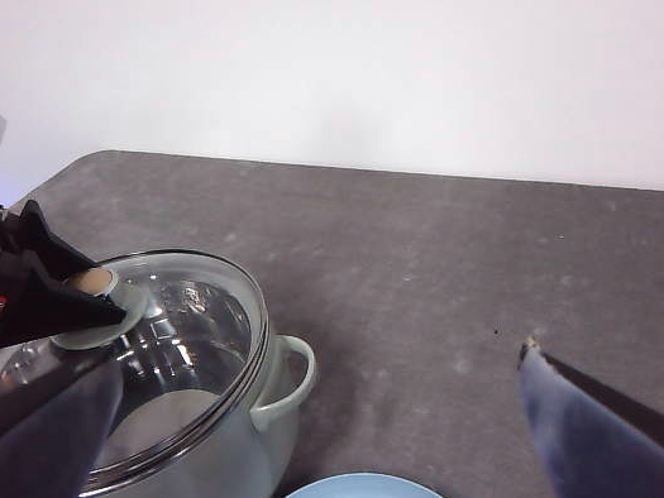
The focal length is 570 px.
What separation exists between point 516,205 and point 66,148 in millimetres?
829

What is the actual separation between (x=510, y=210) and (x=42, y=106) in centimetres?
83.8

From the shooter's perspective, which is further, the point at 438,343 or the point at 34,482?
the point at 438,343

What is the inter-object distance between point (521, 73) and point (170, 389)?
0.53 meters

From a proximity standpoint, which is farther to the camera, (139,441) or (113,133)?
(113,133)

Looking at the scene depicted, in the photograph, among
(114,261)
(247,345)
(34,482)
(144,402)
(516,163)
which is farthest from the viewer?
(516,163)

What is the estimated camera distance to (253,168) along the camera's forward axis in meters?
0.92

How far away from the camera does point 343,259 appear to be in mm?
696

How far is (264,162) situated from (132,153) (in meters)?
0.28

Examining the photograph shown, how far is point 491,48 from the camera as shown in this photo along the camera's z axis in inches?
26.63

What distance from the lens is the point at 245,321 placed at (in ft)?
1.49

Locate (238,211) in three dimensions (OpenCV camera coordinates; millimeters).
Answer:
(-135, -54, 816)

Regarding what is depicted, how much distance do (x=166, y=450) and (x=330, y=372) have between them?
23.3 centimetres

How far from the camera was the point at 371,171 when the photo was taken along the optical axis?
85.4 cm

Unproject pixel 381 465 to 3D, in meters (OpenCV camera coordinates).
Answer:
(0.041, 0.179, 0.473)

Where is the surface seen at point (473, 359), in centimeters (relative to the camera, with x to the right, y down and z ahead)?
(13.5, 10.6, 54.6)

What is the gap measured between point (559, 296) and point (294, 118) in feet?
1.50

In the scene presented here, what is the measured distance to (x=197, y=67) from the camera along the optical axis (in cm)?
85.7

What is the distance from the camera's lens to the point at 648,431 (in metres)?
0.09

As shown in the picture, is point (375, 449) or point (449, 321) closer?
point (375, 449)

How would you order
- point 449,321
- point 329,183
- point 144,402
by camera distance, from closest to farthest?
point 144,402, point 449,321, point 329,183

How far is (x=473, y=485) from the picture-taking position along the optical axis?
449 millimetres

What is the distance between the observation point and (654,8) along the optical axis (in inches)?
23.06
